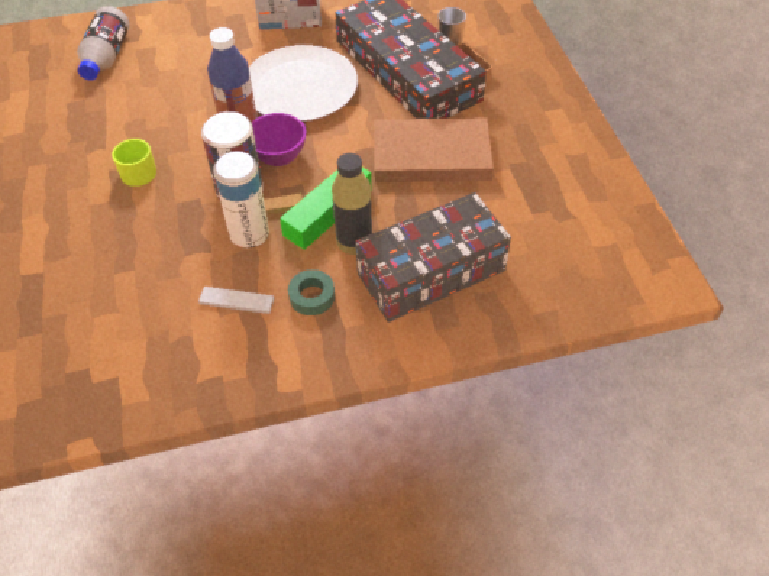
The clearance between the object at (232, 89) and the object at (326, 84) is 0.8 centimeters.
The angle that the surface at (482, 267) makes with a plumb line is 0°.
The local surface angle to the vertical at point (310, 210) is 90°.
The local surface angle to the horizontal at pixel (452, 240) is 0°.
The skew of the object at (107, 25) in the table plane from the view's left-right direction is 85°.
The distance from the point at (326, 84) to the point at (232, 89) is 20.2 centimeters.
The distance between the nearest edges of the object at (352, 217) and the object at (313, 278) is 5.2 centimeters.
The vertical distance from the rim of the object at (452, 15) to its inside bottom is 5.6 centimeters.
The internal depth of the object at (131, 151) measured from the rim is 3.5 centimeters.
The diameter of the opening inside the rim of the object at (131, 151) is 4.7 centimeters.
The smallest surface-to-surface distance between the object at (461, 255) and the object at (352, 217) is 2.8 centimeters.
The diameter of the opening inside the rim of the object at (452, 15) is 4.3 centimeters.
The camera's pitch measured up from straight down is 36°.
